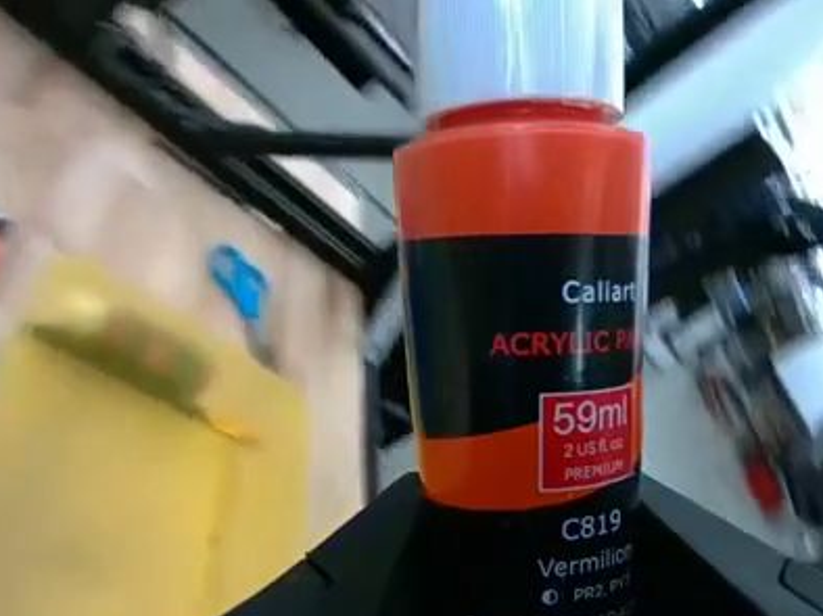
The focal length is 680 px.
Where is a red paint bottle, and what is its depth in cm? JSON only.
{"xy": [523, 178], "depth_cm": 7.6}
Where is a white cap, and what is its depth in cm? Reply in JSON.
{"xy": [508, 49], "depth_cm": 7.6}
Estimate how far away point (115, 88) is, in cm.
59.0
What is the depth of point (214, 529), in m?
0.44
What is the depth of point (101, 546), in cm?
37.7
